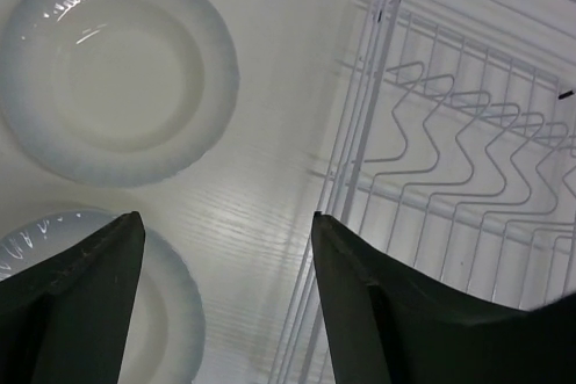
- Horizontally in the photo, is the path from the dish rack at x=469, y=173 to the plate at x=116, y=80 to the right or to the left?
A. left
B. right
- A. left
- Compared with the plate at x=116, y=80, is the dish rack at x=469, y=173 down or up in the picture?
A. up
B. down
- B. down
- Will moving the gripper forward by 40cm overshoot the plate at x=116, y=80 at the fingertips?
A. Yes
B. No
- A. Yes
